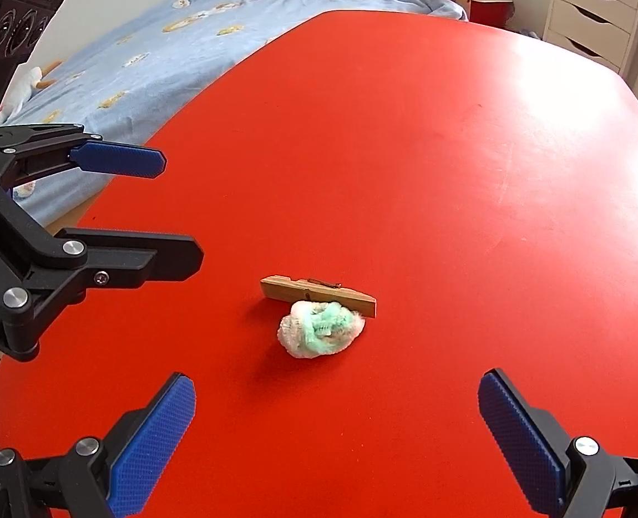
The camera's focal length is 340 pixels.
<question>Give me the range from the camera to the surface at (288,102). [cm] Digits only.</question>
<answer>29.4</answer>
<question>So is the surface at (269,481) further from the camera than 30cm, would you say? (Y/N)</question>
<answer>N.</answer>
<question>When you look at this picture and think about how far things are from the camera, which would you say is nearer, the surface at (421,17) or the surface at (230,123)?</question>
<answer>surface at (230,123)</answer>
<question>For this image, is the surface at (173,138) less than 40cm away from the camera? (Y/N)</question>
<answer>Y.</answer>
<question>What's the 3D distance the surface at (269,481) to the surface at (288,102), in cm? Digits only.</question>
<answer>29.5</answer>
